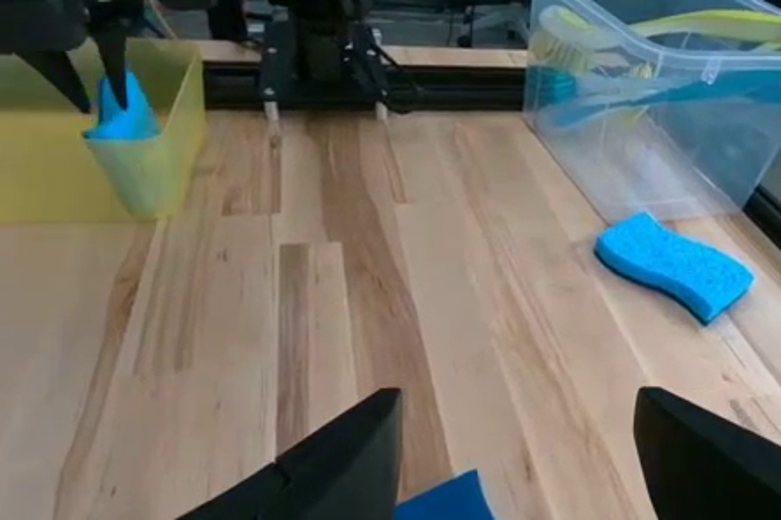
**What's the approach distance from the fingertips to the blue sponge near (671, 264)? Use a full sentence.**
The along-axis distance from the fingertips to the blue sponge near (671, 264) works out to 12.2in.

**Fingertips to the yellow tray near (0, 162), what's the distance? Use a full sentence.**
The separation between the fingertips and the yellow tray near (0, 162) measures 17.0in.

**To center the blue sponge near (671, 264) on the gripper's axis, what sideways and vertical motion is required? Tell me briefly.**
Move the gripper 5.3in to the right and 2.3in down.

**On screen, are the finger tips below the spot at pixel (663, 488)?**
No.

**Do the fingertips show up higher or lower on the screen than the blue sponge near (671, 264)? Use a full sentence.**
In the photo, the fingertips appear lower than the blue sponge near (671, 264).

